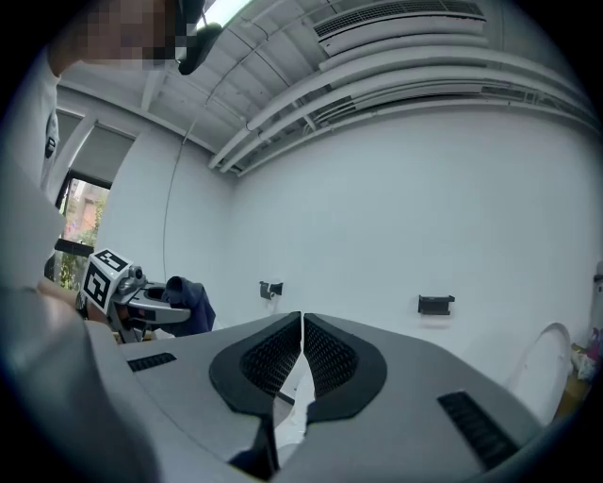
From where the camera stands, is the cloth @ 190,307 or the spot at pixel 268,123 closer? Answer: the cloth @ 190,307
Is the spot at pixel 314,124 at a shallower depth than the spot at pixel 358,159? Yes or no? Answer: no
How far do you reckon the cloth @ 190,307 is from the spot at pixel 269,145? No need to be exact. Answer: approx. 2165 mm
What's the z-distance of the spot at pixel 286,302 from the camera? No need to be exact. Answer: approx. 1076 mm
